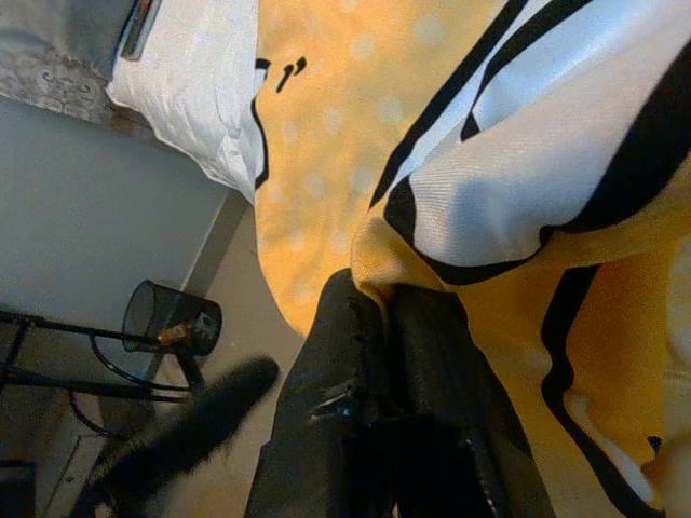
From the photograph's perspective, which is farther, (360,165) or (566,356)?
(360,165)

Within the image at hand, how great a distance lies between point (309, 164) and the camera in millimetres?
175

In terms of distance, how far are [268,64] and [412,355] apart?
18.7 centimetres

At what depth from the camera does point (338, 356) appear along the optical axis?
0.065 m

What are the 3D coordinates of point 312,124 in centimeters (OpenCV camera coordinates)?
(-1.2, -5.3, 17.2)

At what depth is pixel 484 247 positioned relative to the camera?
0.220 feet

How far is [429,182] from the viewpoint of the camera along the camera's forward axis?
6.9cm

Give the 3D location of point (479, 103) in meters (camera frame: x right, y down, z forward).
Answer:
(0.029, -0.033, 0.092)

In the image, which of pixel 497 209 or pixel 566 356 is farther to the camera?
pixel 566 356

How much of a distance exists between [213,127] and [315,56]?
39.3 cm

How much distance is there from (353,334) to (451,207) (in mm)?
25

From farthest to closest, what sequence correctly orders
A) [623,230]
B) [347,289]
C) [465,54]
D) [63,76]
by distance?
1. [63,76]
2. [465,54]
3. [347,289]
4. [623,230]

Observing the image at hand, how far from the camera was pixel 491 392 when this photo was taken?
63 mm

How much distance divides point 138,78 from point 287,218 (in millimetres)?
787

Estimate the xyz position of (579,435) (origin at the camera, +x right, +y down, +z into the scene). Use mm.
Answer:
(55, 42, 102)

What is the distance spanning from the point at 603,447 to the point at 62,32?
113.3cm

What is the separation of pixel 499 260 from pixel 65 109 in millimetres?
1174

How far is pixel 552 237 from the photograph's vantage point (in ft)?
0.218

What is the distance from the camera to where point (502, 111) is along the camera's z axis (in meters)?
0.084

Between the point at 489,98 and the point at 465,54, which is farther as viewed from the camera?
the point at 465,54

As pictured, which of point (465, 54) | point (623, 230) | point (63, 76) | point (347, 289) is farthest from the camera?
point (63, 76)

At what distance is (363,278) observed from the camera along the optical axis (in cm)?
8.0

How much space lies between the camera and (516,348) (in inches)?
3.76
